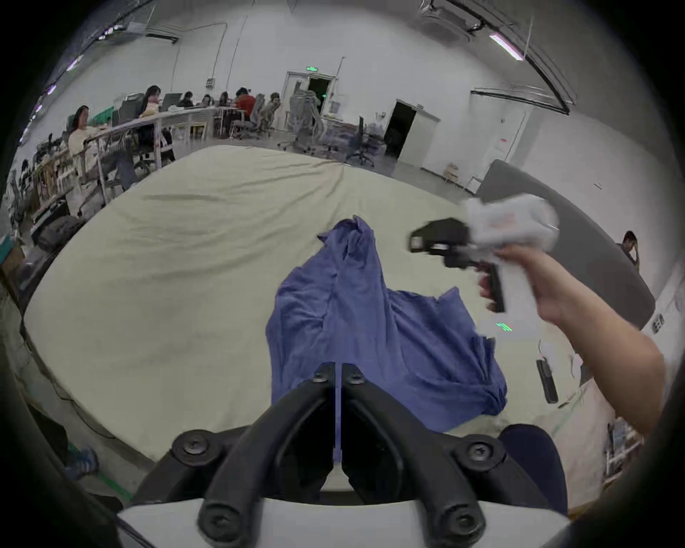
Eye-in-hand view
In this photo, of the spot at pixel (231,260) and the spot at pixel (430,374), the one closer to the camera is the spot at pixel (430,374).
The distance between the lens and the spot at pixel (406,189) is 116.9 centimeters.
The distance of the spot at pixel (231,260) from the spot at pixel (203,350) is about 19.4 centimeters.
